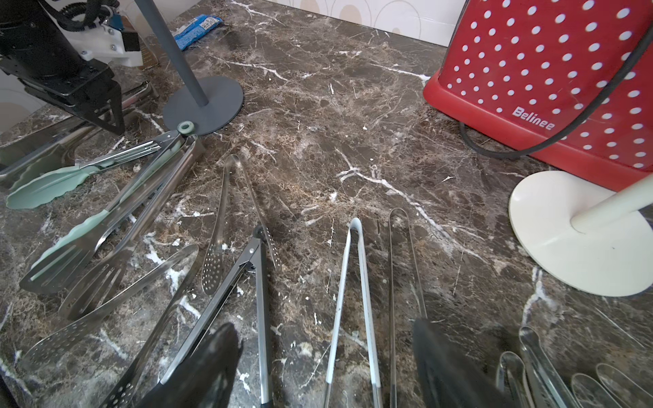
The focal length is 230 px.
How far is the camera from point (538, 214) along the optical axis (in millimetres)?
264

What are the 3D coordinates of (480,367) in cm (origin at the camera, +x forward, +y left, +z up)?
(20.8, -14.1, -14.0)

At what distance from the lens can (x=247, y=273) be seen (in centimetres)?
26.3

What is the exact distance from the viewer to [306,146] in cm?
34.2

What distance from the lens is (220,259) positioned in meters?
0.270

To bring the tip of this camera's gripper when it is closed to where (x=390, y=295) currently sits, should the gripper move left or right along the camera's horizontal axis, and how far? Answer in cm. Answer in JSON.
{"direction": "right", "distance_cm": 6.7}

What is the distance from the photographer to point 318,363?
8.54 inches

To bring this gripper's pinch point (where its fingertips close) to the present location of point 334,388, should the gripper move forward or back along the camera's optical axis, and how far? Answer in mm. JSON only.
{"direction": "forward", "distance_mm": 112}

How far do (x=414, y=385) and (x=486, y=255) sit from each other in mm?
147

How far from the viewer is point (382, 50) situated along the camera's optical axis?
17.17 inches

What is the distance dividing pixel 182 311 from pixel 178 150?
221mm

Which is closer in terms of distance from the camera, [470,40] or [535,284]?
[535,284]

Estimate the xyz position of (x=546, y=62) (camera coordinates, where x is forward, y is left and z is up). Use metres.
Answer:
(0.229, -0.223, 0.132)

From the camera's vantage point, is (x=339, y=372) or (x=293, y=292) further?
(x=293, y=292)

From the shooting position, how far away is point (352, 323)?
230 millimetres

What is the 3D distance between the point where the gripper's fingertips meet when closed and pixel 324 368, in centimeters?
15.3

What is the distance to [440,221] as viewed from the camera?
0.896ft

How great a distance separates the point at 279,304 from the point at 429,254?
174 mm

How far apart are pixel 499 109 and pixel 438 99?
0.077 metres

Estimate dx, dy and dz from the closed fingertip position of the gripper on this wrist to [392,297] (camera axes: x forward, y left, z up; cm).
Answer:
(13.3, -6.7, -3.8)

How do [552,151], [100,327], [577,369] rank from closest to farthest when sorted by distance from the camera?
[577,369] → [100,327] → [552,151]

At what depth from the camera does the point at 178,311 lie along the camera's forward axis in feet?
0.821

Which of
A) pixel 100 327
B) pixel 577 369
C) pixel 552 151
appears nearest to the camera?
pixel 577 369

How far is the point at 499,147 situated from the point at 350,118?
212 mm

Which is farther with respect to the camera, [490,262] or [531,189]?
[531,189]

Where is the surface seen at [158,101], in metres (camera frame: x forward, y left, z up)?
(0.416, 0.304, 0.173)

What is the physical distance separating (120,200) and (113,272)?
9.2cm
